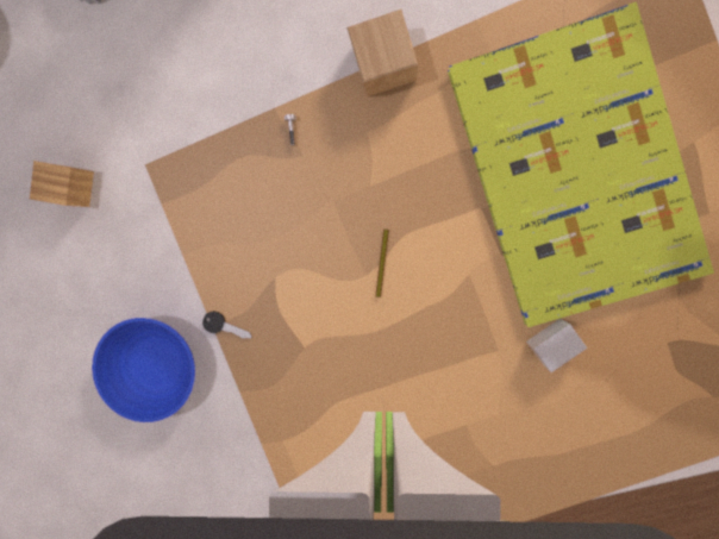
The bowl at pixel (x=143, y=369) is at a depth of 44.6 cm.
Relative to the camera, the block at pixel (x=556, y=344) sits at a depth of 39.1 cm.
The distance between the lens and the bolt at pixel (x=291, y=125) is 41.5 cm.
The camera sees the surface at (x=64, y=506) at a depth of 46.7 cm.
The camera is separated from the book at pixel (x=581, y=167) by 39.3 cm.
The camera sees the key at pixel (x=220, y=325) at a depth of 43.7 cm.
